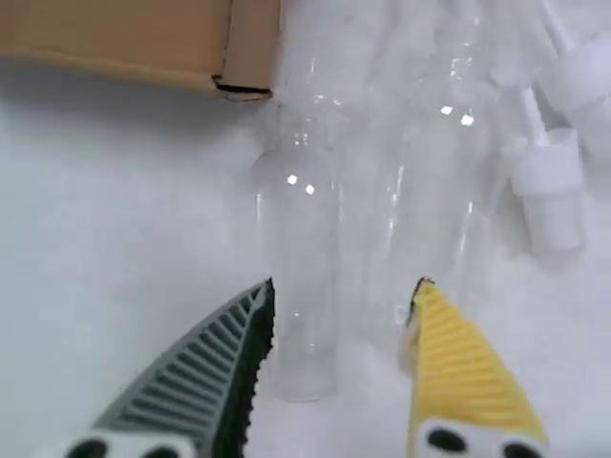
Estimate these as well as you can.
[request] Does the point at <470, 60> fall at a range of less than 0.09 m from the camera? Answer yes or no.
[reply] No.
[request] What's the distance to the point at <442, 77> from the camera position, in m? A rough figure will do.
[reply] Maybe 0.16 m.
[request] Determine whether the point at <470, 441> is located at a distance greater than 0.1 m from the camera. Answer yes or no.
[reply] No.
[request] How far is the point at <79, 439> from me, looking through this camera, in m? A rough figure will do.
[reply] It's roughly 0.07 m from the lens.
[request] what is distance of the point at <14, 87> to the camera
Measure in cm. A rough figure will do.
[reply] Looks like 21 cm.
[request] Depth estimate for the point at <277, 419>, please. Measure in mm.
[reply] I'd estimate 216 mm.
